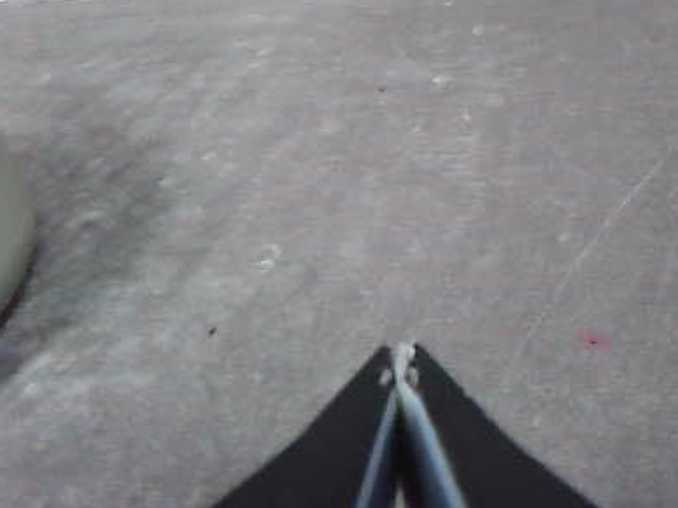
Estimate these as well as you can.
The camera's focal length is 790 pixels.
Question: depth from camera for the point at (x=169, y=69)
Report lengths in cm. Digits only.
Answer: 61.7

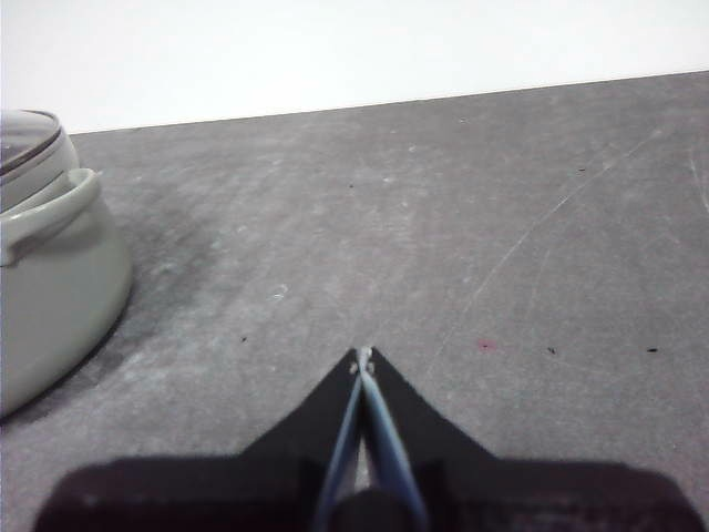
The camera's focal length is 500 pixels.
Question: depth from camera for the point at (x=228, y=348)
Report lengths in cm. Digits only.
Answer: 33.4

